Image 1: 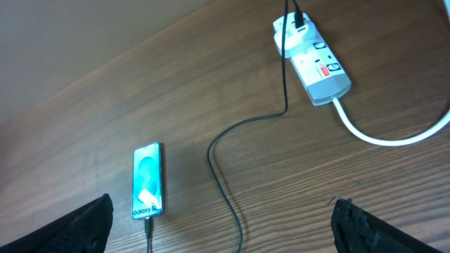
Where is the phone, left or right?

left

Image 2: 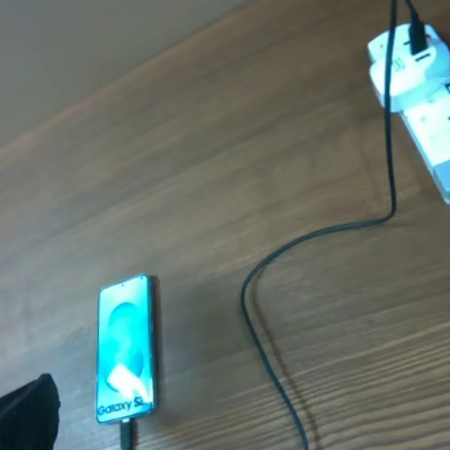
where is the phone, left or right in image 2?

left

